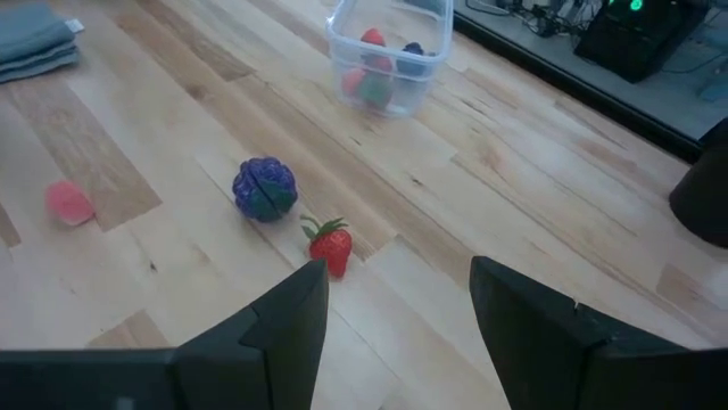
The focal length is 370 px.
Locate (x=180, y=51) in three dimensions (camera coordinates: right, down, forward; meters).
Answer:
(-0.219, -0.184, 0.434)

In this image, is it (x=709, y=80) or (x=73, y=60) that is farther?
(x=709, y=80)

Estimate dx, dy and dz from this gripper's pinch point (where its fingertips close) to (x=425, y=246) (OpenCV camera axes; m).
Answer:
(0.041, 0.015, 0.206)

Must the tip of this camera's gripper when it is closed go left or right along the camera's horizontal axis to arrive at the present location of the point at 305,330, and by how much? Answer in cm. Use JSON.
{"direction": "left", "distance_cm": 2.3}

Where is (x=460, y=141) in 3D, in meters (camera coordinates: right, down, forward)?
(0.106, -0.072, 0.410)

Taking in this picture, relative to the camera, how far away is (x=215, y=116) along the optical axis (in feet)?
1.228

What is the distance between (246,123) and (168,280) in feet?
0.589

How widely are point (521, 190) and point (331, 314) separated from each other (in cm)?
23.5

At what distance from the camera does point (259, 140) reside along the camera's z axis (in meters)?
0.363

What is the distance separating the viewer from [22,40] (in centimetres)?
37.1

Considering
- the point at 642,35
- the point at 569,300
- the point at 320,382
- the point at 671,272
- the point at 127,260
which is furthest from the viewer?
the point at 642,35

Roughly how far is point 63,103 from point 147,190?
0.485ft

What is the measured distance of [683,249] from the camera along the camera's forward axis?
36.1 cm

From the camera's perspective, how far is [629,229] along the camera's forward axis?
366mm

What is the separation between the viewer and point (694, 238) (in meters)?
0.372

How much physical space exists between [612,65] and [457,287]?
9.700 ft

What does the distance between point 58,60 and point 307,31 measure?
28.7 cm

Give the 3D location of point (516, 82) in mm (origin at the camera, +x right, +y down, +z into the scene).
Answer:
(212, -173, 512)

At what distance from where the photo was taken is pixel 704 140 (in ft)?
1.486

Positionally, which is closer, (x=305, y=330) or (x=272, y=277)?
(x=305, y=330)

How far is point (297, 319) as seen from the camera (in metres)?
0.073

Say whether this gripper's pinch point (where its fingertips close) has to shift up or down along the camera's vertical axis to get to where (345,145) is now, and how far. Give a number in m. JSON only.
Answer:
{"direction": "up", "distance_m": 0.082}

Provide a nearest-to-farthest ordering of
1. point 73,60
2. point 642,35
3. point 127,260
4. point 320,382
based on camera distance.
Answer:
point 320,382
point 127,260
point 73,60
point 642,35

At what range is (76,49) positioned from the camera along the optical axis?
397 mm

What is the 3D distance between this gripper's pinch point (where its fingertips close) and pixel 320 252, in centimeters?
16.9

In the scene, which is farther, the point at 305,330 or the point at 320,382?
the point at 320,382

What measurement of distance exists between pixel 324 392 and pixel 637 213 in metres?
0.363
